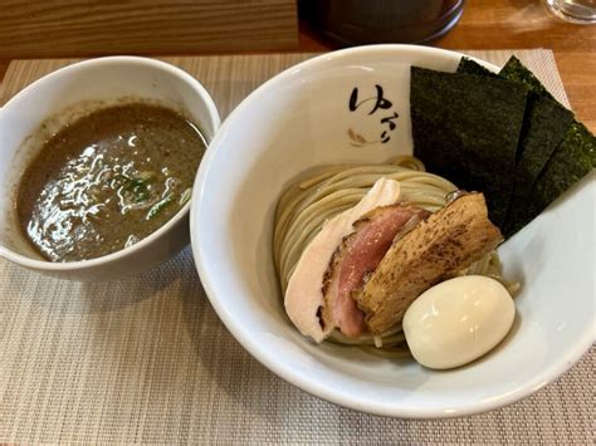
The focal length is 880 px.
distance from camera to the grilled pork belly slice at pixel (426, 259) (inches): 16.1
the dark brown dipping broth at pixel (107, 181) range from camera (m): 0.478
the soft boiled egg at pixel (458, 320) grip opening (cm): 3.8
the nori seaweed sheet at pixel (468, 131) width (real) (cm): 6.6
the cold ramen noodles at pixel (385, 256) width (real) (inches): 4.7
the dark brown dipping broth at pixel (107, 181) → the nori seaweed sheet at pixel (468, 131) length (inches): 7.8
